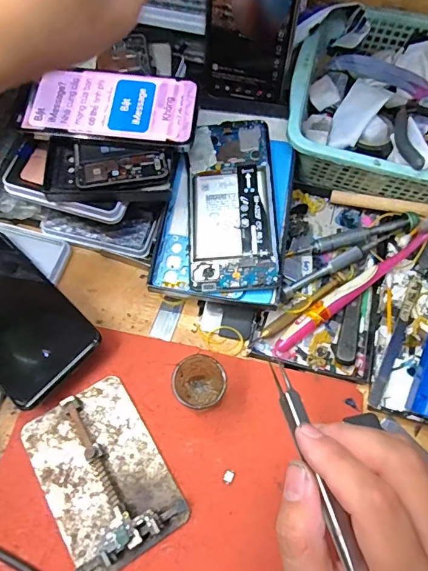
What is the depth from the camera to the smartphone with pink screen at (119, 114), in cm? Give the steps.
Edge pixels: (29, 98), (196, 116)
Real size across the view ≈ 13.5 cm
Apparent size = √((196 - 29)² + (116 - 98)²) = 168 px
Focal length ≈ 430 px
Depth = focal length · real size / apparent size = 430 · 13.5 / 168 = 34.6 cm
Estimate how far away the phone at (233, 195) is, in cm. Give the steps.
Edge pixels: (226, 121), (236, 291)
Real size across the view ≈ 14.0 cm
Apparent size = √((236 - 226)² + (291 - 121)²) = 170 px
Depth = focal length · real size / apparent size = 430 · 14.0 / 170 = 35.4 cm
